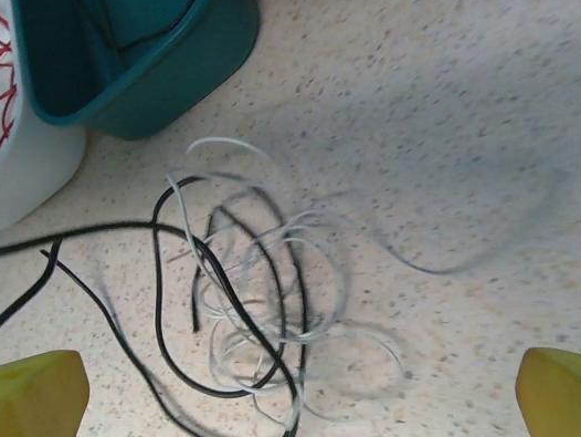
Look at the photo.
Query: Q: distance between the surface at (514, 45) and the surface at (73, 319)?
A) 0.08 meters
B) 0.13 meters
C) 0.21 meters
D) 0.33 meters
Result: D) 0.33 meters
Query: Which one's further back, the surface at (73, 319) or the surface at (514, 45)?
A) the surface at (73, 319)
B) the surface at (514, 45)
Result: A) the surface at (73, 319)
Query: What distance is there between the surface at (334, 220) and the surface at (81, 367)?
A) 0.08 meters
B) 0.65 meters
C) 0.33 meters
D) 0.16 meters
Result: D) 0.16 meters
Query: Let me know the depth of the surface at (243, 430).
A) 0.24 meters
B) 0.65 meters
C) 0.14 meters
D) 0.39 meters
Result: A) 0.24 meters
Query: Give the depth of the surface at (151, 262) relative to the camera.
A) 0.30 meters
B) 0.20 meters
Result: A) 0.30 meters
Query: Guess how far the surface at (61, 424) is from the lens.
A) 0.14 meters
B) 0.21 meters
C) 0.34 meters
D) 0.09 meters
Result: D) 0.09 meters
